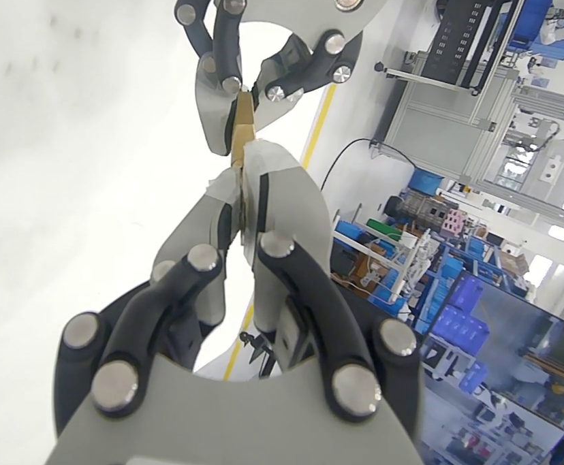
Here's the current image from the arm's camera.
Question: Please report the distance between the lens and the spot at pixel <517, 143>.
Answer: About 274.0 centimeters

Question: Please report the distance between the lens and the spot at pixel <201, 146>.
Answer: About 33.7 centimeters

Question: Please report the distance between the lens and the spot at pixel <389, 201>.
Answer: About 516.9 centimeters

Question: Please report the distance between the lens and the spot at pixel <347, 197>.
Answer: About 333.4 centimeters

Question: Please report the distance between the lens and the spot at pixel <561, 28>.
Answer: About 249.1 centimeters

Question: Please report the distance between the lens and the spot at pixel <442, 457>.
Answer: About 234.9 centimeters

